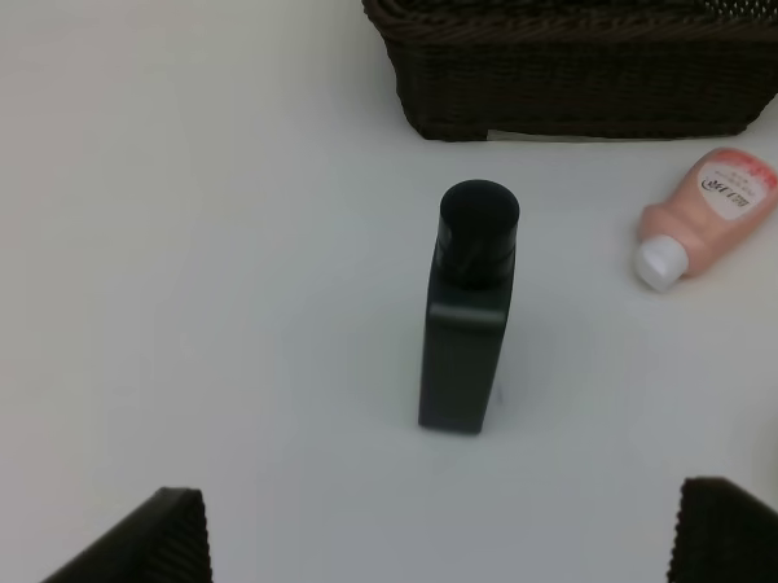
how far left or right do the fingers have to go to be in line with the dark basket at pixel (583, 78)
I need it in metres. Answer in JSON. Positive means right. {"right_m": 0.098}
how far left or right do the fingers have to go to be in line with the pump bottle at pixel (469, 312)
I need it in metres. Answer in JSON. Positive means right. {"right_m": 0.017}
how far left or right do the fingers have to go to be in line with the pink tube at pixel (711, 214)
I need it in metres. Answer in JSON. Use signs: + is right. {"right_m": 0.168}
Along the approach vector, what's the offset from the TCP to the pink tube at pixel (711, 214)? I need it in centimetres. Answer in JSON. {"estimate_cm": 34.6}
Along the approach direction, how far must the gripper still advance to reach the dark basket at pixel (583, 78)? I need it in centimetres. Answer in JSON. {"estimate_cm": 39.8}
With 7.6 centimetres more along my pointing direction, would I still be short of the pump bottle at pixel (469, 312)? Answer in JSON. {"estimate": true}
